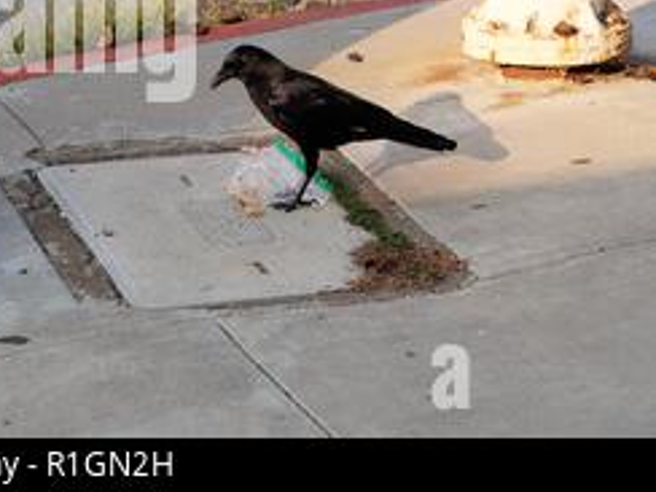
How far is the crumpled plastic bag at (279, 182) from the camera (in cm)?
1093.3
